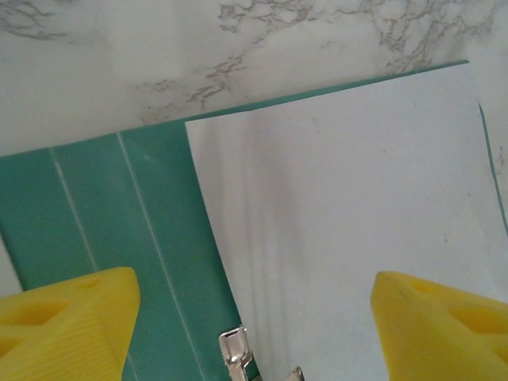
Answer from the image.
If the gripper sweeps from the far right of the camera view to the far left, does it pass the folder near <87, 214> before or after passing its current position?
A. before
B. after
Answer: B.
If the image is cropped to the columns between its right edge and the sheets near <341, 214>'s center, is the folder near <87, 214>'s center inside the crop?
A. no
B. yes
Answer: A.
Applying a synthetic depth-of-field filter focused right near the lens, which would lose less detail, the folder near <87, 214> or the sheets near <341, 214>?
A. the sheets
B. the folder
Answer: B.
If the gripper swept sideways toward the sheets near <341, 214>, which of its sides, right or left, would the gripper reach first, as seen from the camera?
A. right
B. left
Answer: B.
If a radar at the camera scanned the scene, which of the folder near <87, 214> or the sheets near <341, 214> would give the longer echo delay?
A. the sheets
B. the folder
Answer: A.
